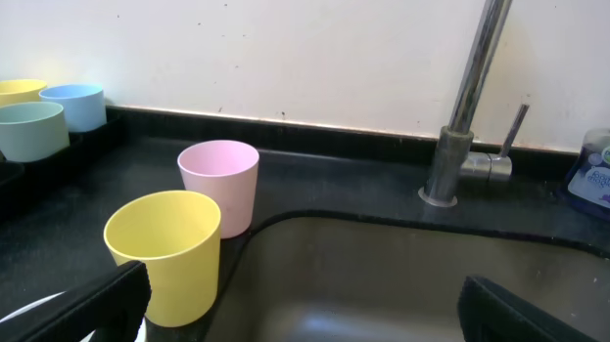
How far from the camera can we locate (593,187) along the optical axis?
0.415m

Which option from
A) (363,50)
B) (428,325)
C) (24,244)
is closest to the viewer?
(24,244)

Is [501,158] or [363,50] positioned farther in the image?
[363,50]

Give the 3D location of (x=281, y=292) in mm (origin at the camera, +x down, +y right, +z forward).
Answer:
(147, -28, 386)

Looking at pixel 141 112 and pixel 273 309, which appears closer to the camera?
pixel 273 309

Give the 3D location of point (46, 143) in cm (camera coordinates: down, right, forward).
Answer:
(-3.3, -30.7, 37.7)

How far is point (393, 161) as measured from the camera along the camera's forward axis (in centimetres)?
50.4

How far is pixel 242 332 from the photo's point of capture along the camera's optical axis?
315mm

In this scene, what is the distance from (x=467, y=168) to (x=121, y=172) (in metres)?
0.450

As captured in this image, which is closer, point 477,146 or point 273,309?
point 273,309

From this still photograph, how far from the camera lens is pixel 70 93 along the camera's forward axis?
0.476 meters

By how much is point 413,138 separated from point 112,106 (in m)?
0.493

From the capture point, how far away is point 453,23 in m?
0.427

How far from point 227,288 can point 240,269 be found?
32 millimetres

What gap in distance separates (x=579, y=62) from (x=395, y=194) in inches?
12.16

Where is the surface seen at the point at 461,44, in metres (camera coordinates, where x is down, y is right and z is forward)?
(-0.174, 0.214, 0.438)

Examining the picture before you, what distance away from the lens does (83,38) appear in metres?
0.495

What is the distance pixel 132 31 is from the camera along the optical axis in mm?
482

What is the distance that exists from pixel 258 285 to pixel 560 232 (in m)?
0.360

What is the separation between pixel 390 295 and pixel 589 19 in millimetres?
434

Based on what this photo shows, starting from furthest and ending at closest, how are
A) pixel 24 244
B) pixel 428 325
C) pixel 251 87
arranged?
pixel 251 87 → pixel 428 325 → pixel 24 244

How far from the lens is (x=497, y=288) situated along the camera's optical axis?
83mm

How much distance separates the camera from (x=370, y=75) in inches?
18.56
